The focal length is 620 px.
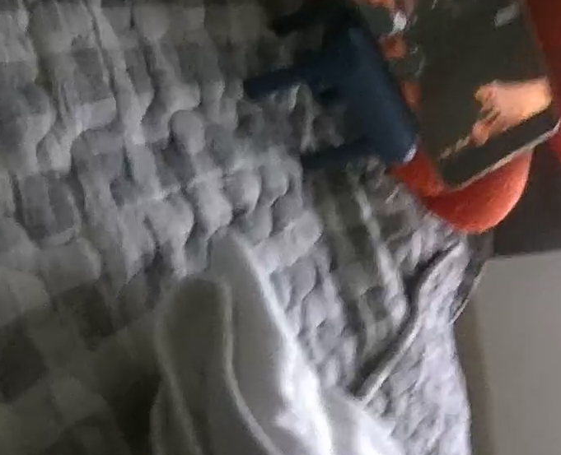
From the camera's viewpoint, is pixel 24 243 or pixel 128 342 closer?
pixel 24 243

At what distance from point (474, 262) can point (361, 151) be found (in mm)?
425

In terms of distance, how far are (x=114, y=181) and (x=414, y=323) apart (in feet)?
0.737

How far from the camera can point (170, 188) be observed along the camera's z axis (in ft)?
0.717

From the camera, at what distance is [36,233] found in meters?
0.162

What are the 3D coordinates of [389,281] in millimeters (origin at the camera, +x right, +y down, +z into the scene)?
(62, 30, 346)

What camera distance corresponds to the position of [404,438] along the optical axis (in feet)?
1.078

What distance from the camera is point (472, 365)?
88.79 inches

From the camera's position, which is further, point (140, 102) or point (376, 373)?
point (376, 373)

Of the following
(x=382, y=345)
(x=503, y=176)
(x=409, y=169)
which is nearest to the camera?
(x=382, y=345)

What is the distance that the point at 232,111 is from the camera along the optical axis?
0.263 m

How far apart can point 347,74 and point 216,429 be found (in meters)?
0.173

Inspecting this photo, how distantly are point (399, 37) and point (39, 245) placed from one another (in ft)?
0.593

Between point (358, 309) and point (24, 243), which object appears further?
point (358, 309)

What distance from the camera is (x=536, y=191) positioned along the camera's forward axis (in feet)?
2.058

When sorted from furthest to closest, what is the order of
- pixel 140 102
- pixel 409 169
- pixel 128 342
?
1. pixel 409 169
2. pixel 140 102
3. pixel 128 342

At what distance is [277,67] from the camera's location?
29.8 centimetres

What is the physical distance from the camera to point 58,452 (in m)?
0.150

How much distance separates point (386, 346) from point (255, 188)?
12.9 centimetres

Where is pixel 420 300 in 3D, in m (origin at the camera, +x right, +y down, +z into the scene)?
(0.091, 0.046, 0.391)

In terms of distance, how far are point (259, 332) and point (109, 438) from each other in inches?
2.18

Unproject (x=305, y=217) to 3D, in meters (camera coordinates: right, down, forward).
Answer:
(0.012, -0.005, 0.303)

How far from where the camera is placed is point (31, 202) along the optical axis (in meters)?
0.162
